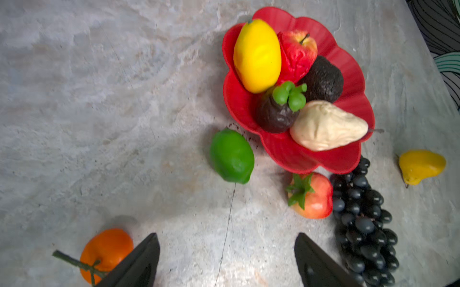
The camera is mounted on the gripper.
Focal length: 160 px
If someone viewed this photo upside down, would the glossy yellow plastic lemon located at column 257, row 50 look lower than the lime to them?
Yes

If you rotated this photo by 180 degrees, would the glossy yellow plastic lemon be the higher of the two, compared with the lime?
No

